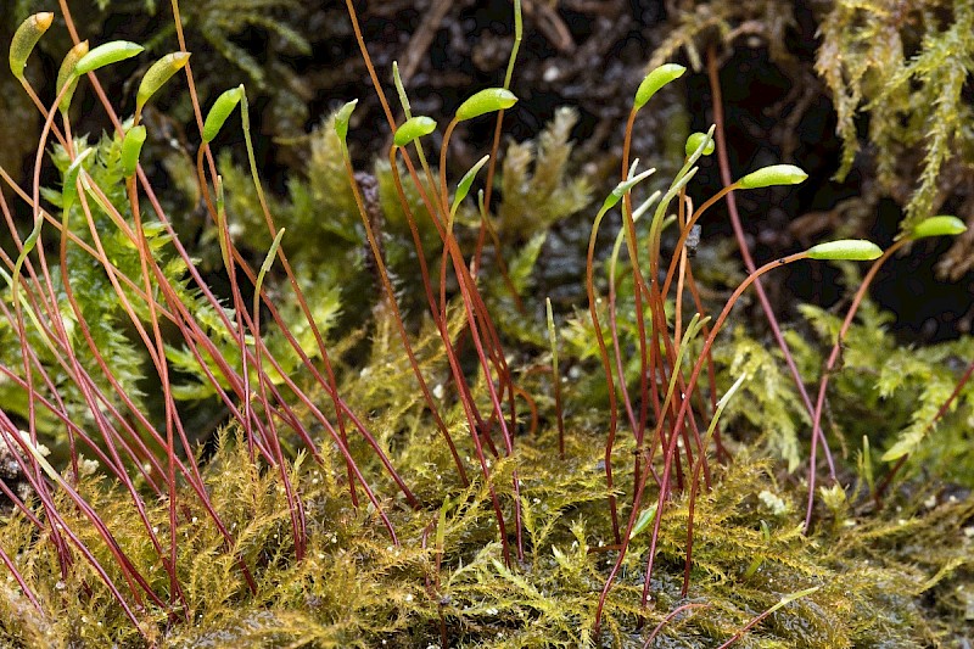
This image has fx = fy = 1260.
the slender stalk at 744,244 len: 2.1 cm
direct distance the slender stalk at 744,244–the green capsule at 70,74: 3.0 cm
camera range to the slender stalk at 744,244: 5.8 cm
